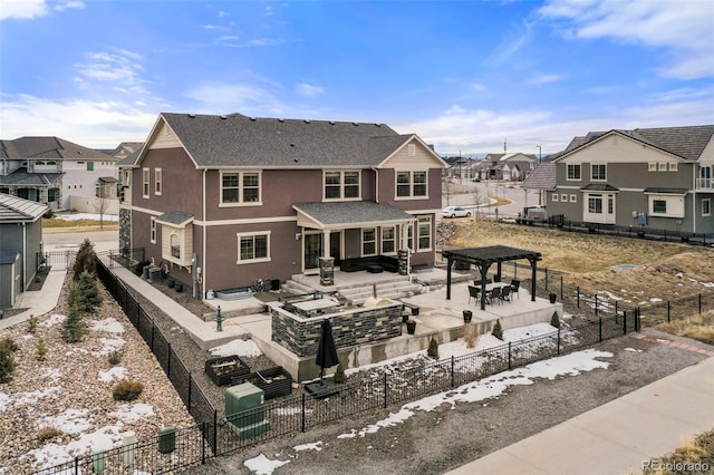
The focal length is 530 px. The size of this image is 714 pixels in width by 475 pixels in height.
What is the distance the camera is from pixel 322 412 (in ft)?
43.7

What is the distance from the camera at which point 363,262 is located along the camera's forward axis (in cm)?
2588

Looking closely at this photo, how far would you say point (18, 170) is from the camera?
61875 millimetres

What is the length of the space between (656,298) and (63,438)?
26609 mm

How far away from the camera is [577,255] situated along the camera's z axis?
38.1 metres

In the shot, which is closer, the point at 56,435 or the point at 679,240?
the point at 56,435

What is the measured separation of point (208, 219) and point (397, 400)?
12.3 meters

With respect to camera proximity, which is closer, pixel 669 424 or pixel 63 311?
pixel 669 424

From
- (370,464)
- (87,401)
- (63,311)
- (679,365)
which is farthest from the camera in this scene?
(63,311)

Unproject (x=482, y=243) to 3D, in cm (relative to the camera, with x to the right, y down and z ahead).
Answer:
(1030, 50, 4319)

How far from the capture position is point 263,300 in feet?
71.8

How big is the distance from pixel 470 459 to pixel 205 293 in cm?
1460

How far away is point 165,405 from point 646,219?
4153cm

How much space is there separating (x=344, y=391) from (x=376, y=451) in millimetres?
3445

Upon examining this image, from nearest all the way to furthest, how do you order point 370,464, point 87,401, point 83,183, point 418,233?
point 370,464 → point 87,401 → point 418,233 → point 83,183

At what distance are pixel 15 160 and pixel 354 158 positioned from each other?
52507 millimetres

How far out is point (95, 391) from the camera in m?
14.1

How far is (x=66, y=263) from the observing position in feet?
102

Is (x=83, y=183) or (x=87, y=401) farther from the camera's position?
(x=83, y=183)

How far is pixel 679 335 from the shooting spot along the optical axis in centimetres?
1966

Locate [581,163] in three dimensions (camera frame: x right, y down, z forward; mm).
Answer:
(20724, -6839, 48500)

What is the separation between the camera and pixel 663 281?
1164 inches

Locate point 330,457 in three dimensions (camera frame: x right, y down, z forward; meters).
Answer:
(-0.55, 4.60, 10.98)
